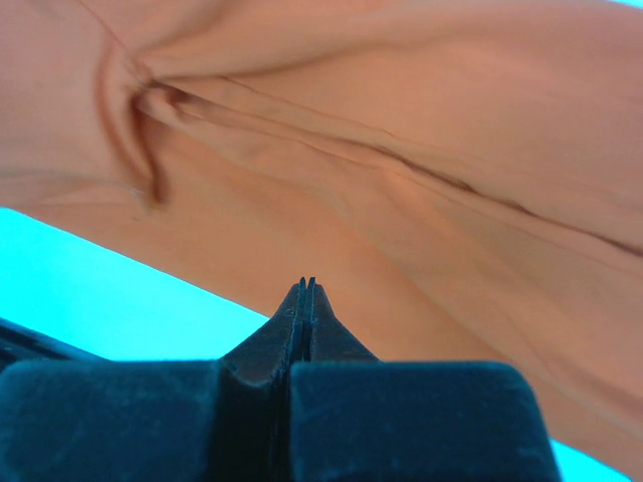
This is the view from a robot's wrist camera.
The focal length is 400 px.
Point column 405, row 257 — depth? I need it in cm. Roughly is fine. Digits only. 21
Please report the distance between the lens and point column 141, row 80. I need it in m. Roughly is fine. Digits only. 0.20
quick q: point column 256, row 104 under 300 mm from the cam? yes
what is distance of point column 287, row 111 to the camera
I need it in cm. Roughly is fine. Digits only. 20
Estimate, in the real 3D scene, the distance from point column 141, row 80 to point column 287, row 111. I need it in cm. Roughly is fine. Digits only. 8
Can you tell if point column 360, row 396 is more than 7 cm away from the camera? no
